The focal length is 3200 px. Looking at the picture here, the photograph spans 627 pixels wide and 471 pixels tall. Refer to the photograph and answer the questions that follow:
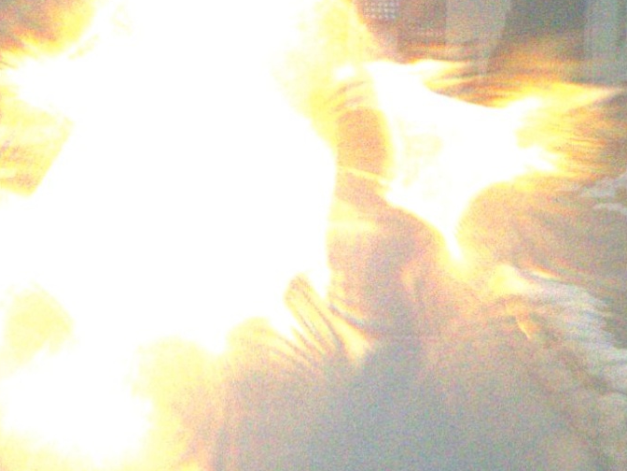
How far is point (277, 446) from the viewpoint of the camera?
14.1 metres

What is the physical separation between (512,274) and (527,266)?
45 centimetres

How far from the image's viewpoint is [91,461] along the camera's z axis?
13.7 meters

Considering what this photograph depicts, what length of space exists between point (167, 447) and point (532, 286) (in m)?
10.4

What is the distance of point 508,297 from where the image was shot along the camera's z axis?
23.9 m

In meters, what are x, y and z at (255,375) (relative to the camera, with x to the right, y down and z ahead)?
(-0.33, 0.79, 18.26)

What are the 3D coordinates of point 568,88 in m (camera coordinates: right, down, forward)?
(4.41, -2.52, 55.09)

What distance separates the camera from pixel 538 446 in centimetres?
1424

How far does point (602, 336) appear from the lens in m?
19.1

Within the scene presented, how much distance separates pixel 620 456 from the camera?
13898mm

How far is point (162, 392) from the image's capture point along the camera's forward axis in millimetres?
16538

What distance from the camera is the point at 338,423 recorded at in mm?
15136

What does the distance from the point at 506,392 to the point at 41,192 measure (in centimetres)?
2481

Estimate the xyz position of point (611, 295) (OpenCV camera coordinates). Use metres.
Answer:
(2.05, 0.41, 22.03)

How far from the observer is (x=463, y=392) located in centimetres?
1692
